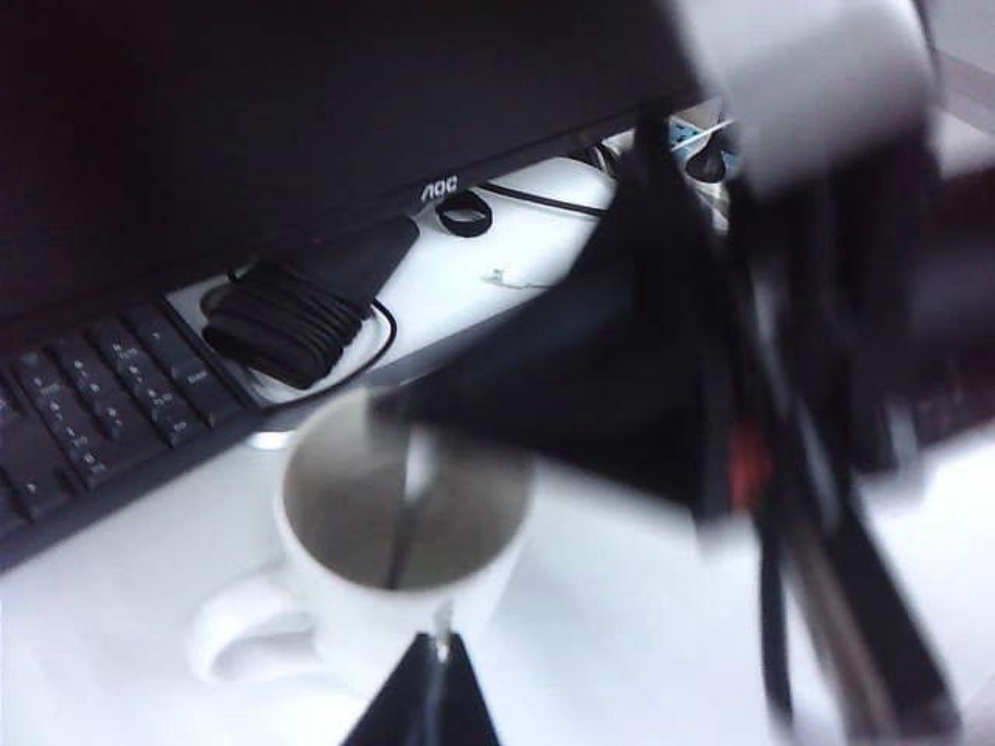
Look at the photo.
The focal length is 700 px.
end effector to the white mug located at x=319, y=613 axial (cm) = 9.2
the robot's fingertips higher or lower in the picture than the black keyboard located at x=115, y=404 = lower
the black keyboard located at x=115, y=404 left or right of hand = left
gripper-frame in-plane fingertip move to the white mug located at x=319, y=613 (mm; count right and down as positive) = -51, 93
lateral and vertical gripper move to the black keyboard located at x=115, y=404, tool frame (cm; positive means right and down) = -18.5, 10.1
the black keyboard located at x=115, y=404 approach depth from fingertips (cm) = 22.9
